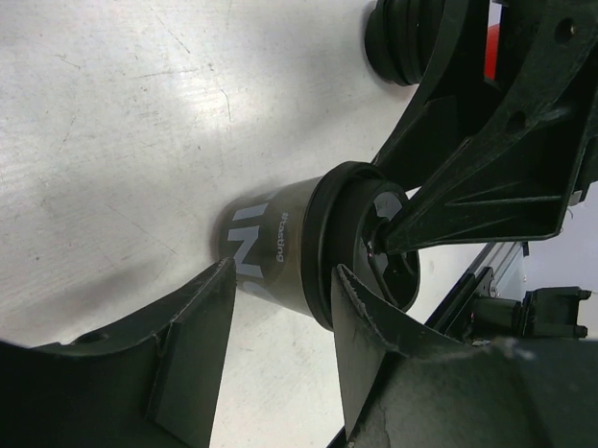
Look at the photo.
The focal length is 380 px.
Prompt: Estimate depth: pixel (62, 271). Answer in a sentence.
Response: From where the picture was taken, pixel (62, 271) is about 0.180 m away.

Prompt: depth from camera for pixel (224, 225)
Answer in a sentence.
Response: The distance between the lens and pixel (224, 225) is 0.240 m.

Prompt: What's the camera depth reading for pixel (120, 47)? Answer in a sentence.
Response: Pixel (120, 47) lies at roughly 0.199 m from the camera.

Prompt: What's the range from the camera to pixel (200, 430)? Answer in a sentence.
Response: The camera is separated from pixel (200, 430) by 0.100 m.

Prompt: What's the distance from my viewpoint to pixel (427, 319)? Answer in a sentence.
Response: The estimated depth of pixel (427, 319) from the camera is 0.466 m.

